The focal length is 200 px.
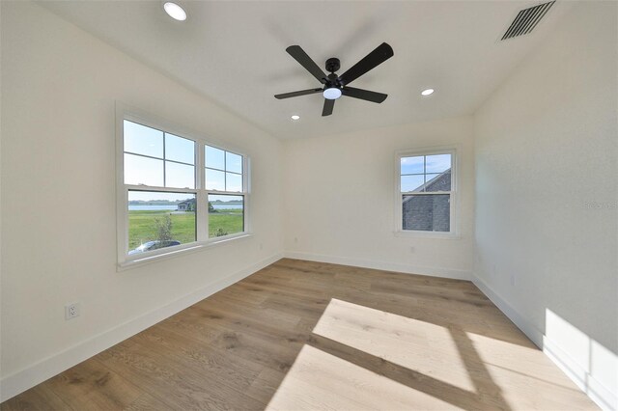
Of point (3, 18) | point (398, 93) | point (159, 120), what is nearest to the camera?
point (3, 18)

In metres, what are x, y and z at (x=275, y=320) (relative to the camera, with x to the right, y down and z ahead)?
(-0.36, 1.24, 2.15)

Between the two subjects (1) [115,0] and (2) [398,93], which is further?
(2) [398,93]

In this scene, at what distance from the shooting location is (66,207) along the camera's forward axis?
5.06 feet

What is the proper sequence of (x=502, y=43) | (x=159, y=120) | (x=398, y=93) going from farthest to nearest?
1. (x=398, y=93)
2. (x=159, y=120)
3. (x=502, y=43)

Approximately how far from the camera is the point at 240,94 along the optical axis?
8.35 feet

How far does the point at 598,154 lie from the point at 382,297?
7.41 feet

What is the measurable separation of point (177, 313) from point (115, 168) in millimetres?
1660

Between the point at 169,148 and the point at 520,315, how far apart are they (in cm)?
413

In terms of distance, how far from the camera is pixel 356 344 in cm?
179

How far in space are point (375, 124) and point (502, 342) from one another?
129 inches

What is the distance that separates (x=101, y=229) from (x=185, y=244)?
84 cm

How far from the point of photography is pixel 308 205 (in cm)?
437

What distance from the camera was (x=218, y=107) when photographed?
113 inches

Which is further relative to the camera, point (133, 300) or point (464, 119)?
point (464, 119)

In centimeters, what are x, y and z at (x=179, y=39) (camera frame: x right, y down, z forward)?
(-111, -142, 170)

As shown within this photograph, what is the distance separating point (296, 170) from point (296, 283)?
2.40 m

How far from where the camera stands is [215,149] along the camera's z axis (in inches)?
115

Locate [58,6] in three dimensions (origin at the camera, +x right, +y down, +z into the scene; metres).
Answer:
(-1.79, -1.43, 1.43)

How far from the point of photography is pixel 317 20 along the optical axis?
1521 millimetres

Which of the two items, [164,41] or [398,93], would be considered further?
[398,93]

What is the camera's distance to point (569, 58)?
1481mm

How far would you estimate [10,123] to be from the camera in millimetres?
1309
